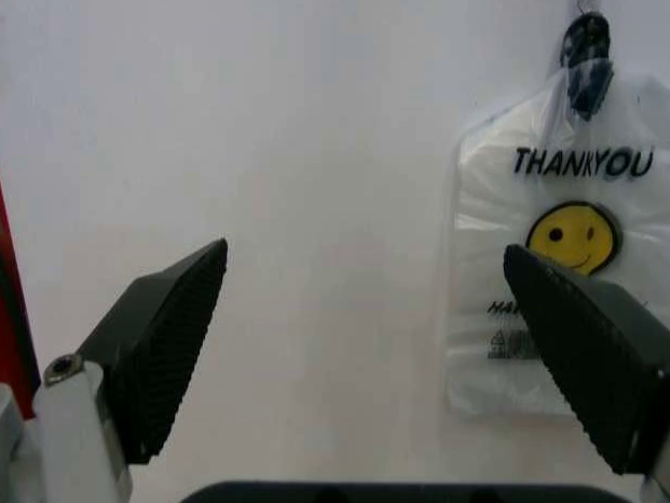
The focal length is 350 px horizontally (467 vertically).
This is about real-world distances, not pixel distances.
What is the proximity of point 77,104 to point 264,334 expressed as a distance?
34.4 centimetres

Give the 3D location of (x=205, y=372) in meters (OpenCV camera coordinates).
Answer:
(-0.197, 0.139, 0.535)

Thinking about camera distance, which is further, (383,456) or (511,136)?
(383,456)

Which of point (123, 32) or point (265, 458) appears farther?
point (265, 458)

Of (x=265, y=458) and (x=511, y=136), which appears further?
(x=265, y=458)

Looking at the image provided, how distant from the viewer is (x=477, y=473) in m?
0.56

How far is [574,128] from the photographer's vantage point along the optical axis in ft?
1.45

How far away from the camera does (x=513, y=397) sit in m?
0.50

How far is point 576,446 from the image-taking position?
1.779 ft

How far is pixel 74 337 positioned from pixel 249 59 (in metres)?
0.41

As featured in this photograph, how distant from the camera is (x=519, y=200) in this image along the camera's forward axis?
447mm

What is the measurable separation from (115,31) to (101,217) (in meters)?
0.19

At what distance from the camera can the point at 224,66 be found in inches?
17.88

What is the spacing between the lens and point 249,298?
0.51 m

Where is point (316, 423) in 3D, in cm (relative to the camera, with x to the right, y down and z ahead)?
(-2.8, 20.1, 54.7)

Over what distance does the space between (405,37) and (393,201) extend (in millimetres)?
157

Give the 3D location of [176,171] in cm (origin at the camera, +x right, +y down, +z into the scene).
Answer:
(-21.6, -8.2, 48.0)

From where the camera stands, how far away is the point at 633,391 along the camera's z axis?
0.237ft

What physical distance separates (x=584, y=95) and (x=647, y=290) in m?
0.22

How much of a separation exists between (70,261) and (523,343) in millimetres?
654

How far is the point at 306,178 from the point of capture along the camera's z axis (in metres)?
0.48
